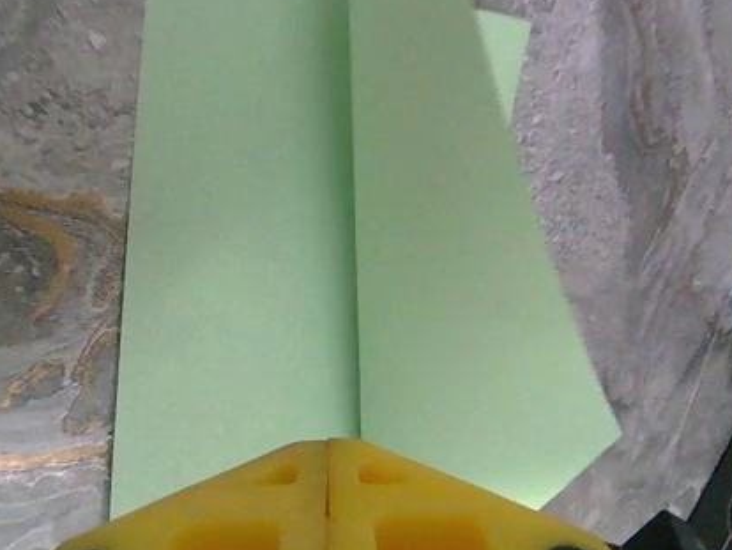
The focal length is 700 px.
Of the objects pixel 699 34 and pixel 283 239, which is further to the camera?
pixel 699 34

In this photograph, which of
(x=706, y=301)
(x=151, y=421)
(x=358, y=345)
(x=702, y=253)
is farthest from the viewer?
(x=706, y=301)

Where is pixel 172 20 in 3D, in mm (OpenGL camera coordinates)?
(-30, 39, -103)

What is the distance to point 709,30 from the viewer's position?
0.802 ft

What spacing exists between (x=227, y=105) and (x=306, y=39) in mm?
20

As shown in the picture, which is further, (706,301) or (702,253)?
(706,301)

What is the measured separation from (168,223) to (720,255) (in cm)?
28.6

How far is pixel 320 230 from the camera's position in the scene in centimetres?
13.9

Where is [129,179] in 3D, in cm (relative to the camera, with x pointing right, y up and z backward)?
(-3.7, 1.5, -10.6)

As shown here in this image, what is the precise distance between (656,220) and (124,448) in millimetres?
209

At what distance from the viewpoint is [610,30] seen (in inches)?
7.74

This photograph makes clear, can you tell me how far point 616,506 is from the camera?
326 millimetres

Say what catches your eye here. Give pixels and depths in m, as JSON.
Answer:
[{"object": "paper", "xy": [269, 252], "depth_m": 0.132}]

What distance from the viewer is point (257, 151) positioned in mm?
122

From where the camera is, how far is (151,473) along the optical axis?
12.9 centimetres

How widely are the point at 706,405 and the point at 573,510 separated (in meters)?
0.133

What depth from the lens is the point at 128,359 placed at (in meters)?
0.117

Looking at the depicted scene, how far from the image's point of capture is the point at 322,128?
0.131 metres
